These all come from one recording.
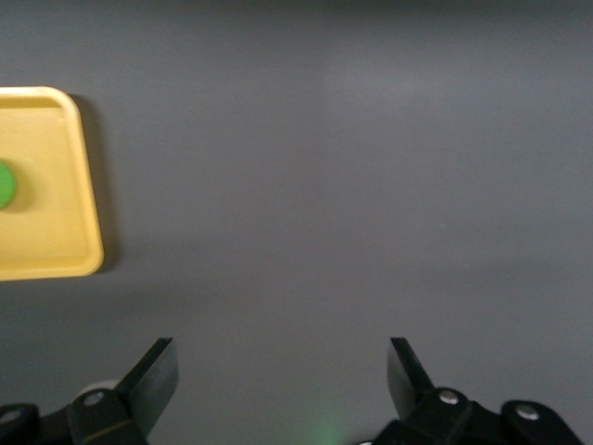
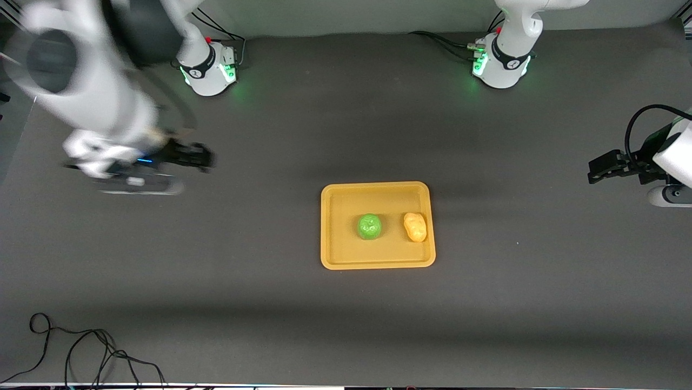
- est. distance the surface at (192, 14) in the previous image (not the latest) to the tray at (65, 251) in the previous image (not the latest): 39.3 centimetres
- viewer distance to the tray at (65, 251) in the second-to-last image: 54.1 centimetres
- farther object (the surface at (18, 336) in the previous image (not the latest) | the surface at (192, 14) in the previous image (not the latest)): the surface at (18, 336) in the previous image (not the latest)
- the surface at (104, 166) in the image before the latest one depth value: 51.9 centimetres
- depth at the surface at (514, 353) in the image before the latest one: 66.5 centimetres
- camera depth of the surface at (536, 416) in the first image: 9.2 centimetres
